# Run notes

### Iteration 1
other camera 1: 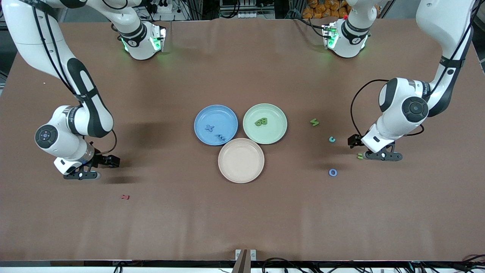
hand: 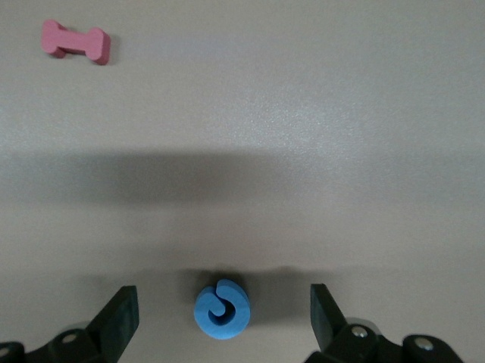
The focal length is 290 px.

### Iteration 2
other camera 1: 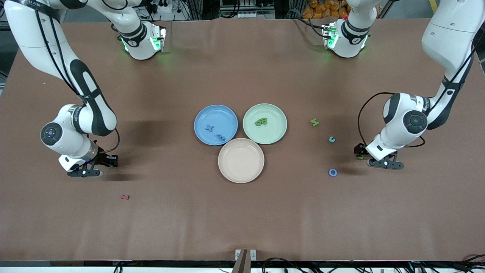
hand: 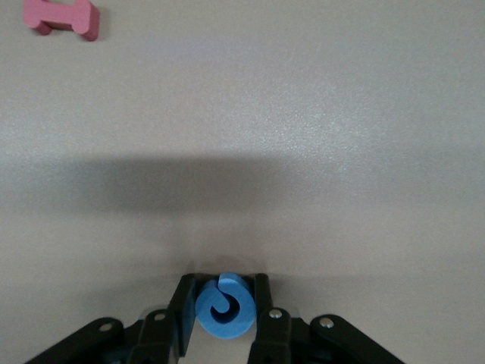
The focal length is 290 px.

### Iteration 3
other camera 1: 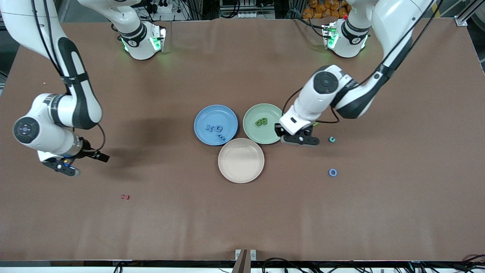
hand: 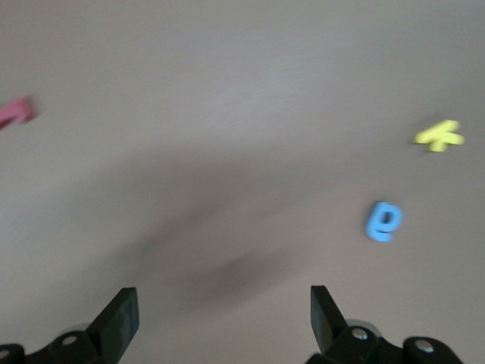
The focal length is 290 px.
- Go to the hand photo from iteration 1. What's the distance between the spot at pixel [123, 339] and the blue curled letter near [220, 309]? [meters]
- 0.055m.
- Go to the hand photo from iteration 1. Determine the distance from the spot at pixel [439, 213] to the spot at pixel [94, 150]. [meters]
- 0.205m.
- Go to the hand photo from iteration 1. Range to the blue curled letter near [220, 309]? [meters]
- 0.168m.
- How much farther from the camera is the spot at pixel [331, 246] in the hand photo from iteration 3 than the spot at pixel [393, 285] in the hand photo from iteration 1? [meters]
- 0.082m.
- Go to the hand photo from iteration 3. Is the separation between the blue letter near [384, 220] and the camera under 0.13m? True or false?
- False.
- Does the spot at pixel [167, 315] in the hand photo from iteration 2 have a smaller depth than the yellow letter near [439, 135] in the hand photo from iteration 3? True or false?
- True.
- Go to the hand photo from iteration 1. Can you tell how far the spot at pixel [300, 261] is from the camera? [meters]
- 0.173m.
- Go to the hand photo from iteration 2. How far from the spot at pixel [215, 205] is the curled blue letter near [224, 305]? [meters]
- 0.051m.
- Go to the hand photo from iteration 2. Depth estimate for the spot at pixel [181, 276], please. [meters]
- 0.157m.
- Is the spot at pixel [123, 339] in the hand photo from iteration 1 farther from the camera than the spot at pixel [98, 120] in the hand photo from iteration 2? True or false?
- False.
